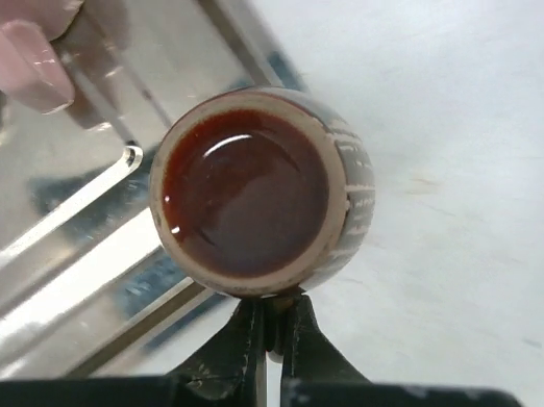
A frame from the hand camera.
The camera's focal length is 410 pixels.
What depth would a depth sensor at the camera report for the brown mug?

11.2 cm

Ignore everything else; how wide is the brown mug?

6.3 cm

